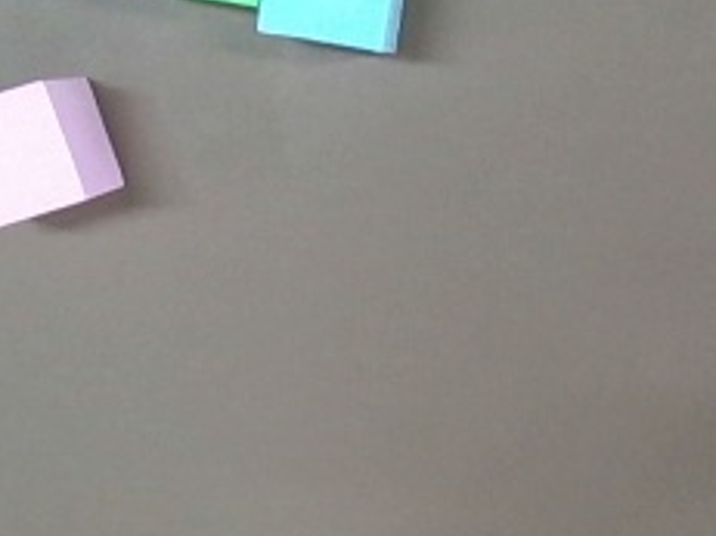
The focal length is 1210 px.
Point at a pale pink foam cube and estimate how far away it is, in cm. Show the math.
Pixel: (23, 150)
Edges: (6, 89), (47, 213)
Apparent size = sqrt((47 - 6)**2 + (213 - 89)**2) = 131 px
Physical size ~ 6.1 cm
Distance from the camera = focal length * physical size / apparent size = 1210 * 6.1 / 131 = 56.3 cm
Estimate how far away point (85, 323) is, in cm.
65.1
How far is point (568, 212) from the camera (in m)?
0.628
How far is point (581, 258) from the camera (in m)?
0.633
